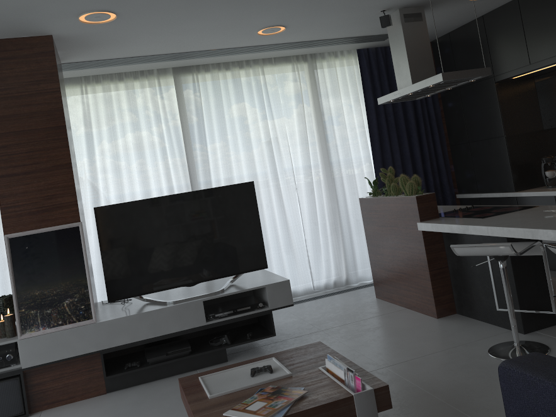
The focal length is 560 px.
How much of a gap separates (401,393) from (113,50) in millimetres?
3369

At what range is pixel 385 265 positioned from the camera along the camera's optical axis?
5.10 m

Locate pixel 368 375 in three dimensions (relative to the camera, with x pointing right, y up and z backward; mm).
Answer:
(405, -746, -2590)

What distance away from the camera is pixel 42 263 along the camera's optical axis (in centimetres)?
383

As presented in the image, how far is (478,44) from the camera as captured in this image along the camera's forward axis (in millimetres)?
5562

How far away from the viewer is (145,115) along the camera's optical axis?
18.1ft

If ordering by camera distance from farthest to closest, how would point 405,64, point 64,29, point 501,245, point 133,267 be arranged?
point 405,64
point 133,267
point 64,29
point 501,245

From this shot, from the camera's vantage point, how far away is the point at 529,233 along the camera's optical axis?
3.23 meters

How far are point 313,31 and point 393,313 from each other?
2.58 meters

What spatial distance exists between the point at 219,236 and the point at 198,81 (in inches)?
78.1

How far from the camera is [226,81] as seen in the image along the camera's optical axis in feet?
18.7

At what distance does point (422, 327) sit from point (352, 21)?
264 cm

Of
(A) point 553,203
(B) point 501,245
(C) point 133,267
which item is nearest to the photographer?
(B) point 501,245

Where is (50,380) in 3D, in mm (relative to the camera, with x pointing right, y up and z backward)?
(-1542, -1156, -3875)

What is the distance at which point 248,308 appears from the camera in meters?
4.22

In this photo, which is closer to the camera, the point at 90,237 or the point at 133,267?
the point at 133,267

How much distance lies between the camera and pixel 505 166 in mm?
5567

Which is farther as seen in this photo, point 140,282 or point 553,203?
point 553,203

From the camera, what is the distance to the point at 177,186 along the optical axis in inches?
221

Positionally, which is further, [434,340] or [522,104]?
[522,104]

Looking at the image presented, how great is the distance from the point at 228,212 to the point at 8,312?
169 cm

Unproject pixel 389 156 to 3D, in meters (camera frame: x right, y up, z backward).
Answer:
(1.24, 0.58, -6.19)

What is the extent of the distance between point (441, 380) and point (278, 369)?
1027mm
